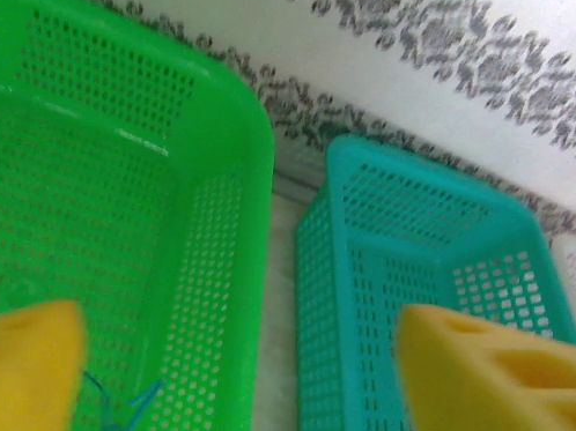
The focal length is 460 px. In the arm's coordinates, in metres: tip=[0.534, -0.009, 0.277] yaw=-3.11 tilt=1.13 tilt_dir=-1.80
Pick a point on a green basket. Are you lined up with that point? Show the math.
Green basket: at (66, 155)
Spot straight below the gripper: (41, 420)
Gap right in the picture ~ -0.025 m, after correcting for the viewing angle (in raw pixels, the point is right of the landing spot)
Gap up in the picture ~ 0.187 m
Picture right, in the arm's axes = (cos(yaw), sin(yaw)) = (cos(-3.11), sin(-3.11)) = (-1.000, -0.032)
Picture up, in the arm's axes = (-sin(yaw), cos(yaw)) = (0.032, -1.000)
Move = gap right * picture right + gap up * picture up = -0.025 * (-1.000, -0.032) + 0.187 * (0.032, -1.000) = (0.031, -0.186) m
Goal = tip + move = (0.534, -0.009) + (0.031, -0.186) = (0.565, -0.195) m
Length of the move = sqrt(0.031**2 + (-0.186)**2) = 0.189 m
Lined up (within 0.02 m)? 0.189 >= 0.02, so no
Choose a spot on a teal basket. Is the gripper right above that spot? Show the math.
Teal basket: at (398, 230)
Spot straight below the gripper: (41, 420)
Gap right in the picture ~ 0.304 m
Gap up in the picture ~ 0.184 m
Picture right, in the arm's axes = (cos(yaw), sin(yaw)) = (cos(-3.11), sin(-3.11)) = (-1.000, -0.032)
Picture up, in the arm's axes = (-sin(yaw), cos(yaw)) = (0.032, -1.000)
Move = gap right * picture right + gap up * picture up = 0.304 * (-1.000, -0.032) + 0.184 * (0.032, -1.000) = (-0.298, -0.194) m
Goal = tip + move = (0.534, -0.009) + (-0.298, -0.194) = (0.236, -0.203) m
Length of the move = sqrt((-0.298)**2 + (-0.194)**2) = 0.356 m
Lined up (within 0.02 m)? 0.356 >= 0.02, so no
